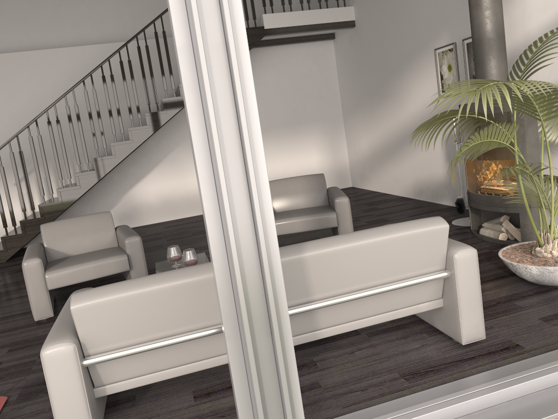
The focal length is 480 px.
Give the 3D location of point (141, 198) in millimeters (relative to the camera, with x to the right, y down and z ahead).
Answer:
(-2299, 135, 8069)

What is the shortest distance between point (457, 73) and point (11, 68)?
6455mm

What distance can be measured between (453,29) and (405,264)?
3932mm

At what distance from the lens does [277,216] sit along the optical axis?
4.76 meters

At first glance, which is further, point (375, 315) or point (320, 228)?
point (320, 228)

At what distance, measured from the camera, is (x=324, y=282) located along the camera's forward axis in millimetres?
2316

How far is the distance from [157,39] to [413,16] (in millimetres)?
3562

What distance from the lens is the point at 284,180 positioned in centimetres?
531

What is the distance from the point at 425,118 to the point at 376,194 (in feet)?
5.95

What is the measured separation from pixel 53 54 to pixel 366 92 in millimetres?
4964

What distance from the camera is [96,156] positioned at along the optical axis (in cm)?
783

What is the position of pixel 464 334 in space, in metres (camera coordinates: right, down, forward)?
(0.96, 0.74, 2.49)

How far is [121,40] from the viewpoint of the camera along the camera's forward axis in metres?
8.71

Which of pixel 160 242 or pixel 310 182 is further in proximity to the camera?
pixel 160 242

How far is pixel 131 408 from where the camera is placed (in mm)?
2422

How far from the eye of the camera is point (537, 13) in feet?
14.0

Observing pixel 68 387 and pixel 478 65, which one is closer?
pixel 68 387

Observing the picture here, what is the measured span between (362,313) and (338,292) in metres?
0.22

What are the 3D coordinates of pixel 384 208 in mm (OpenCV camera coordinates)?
(1421, 241, 6506)

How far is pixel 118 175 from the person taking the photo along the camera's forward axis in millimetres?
7944

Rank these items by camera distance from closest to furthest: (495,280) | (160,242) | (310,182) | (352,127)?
(495,280), (310,182), (160,242), (352,127)

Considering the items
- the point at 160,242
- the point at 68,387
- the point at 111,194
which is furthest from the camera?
the point at 111,194

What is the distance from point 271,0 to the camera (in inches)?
290
